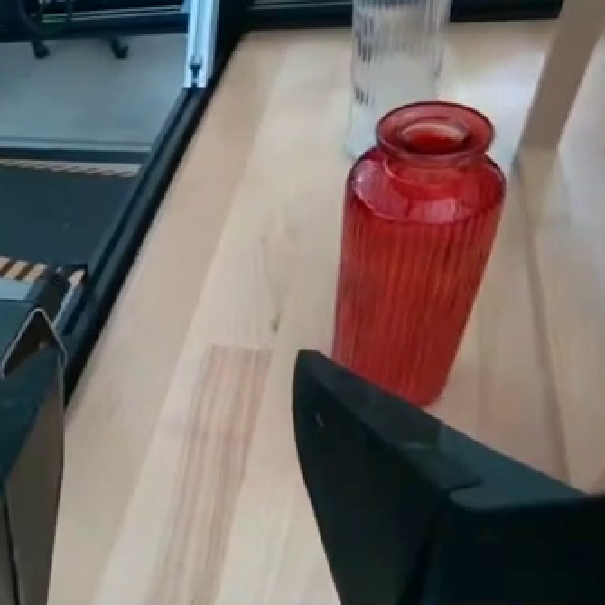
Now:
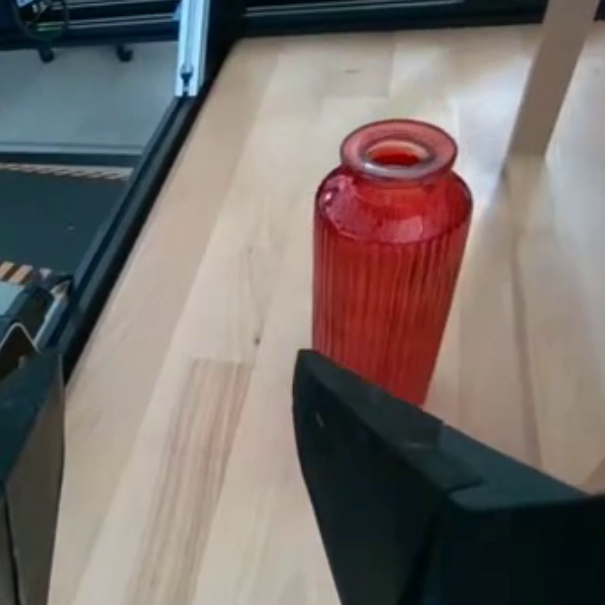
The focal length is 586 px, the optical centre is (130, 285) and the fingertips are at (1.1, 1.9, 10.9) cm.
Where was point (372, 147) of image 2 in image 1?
[408, 128]
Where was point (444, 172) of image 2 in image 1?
[478, 154]
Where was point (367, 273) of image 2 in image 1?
[399, 254]
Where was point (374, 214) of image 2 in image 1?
[408, 194]
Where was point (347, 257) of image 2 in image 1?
[379, 238]
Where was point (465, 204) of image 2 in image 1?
[497, 187]
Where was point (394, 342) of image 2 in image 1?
[422, 325]
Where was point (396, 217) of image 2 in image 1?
[430, 198]
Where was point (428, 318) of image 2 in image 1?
[457, 301]
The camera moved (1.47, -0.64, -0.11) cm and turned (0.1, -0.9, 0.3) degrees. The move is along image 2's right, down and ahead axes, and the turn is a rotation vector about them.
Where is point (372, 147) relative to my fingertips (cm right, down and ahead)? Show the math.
In image 1: (408, 128)
Lens distortion: small
With the camera's turn undone = (408, 128) rotated by (-0.1, 0.9, -0.3) degrees = (418, 126)
Parallax in x = 418 - 372 = 46 px
Pixels from centre = 418 - 130 = 288 px
Depth = (focal length * move right - pixels from centre * move ahead) / parallax = (586 * 1.47 - 288 * (-0.11)) / 46 = (861.42 - (-31.68)) / 46 = 893.1 / 46 = 19.4 cm
Right of the camera = (x - centre x) * depth / focal length = (372 - 130) * 19.4 / 586 = 8.0 cm
Down from the camera = (y - centre y) * depth / focal length = (147 - 285) * 19.4 / 586 = -4.6 cm
Offset = (right, down, depth) - fingertips = (8.0, -4.6, 19.4) - (1.1, 1.9, 10.9) = (6.9, -6.5, 8.5) cm
Would closing now pinch that exact spot? no
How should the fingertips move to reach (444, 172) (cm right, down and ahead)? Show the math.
In image 1: (478, 154)
Lens distortion: small
With the camera's turn undone = (478, 154) rotated by (-0.1, 0.9, -0.3) degrees = (490, 152)
Parallax in x = 490 - 444 = 46 px
Pixels from centre = 490 - 130 = 360 px
Depth = (focal length * move right - pixels from centre * move ahead) / parallax = (586 * 1.47 - 360 * (-0.11)) / 46 = (861.42 - (-39.6)) / 46 = 901.02 / 46 = 19.6 cm
Right of the camera = (x - centre x) * depth / focal length = (444 - 130) * 19.6 / 586 = 10.5 cm
Down from the camera = (y - centre y) * depth / focal length = (172 - 285) * 19.6 / 586 = -3.8 cm
Offset = (right, down, depth) - fingertips = (10.5, -3.8, 19.6) - (1.1, 1.9, 10.9) = (9.4, -5.7, 8.7) cm
Would closing now pinch that exact spot? no
